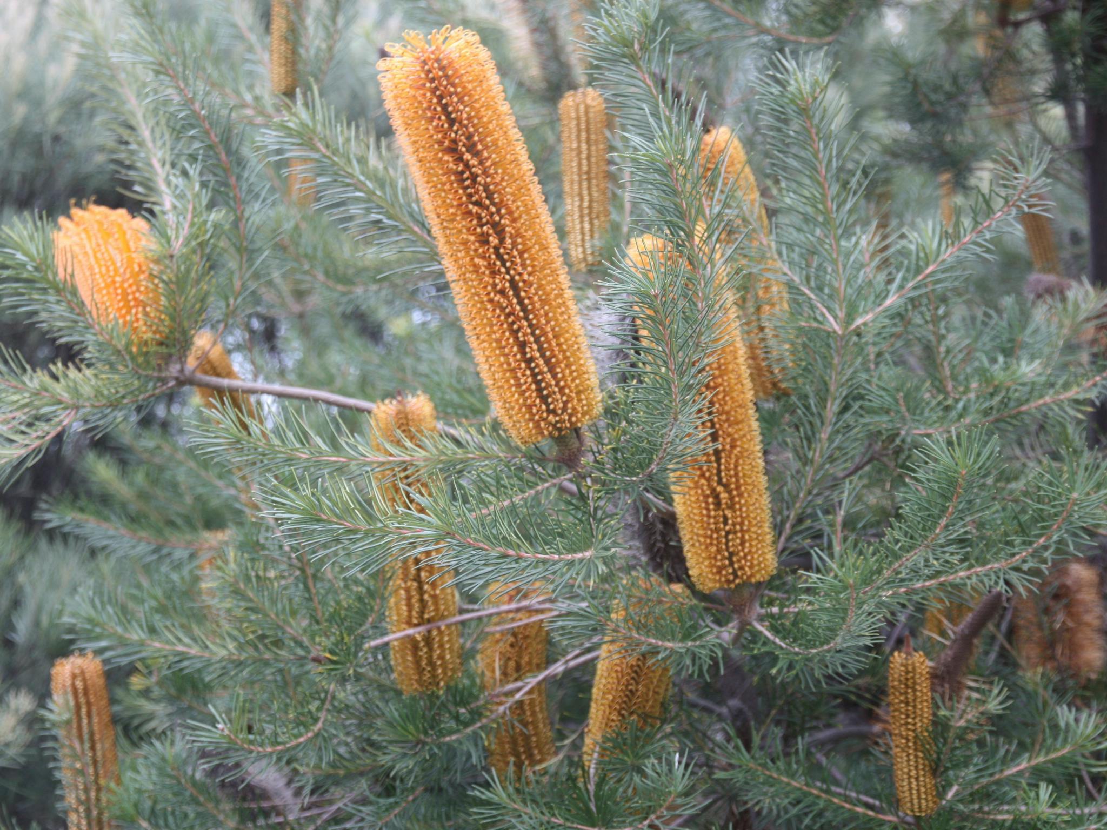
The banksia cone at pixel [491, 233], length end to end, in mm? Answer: I make the banksia cone at pixel [491, 233] about 180 mm.
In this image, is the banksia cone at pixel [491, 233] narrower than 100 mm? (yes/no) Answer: Yes.
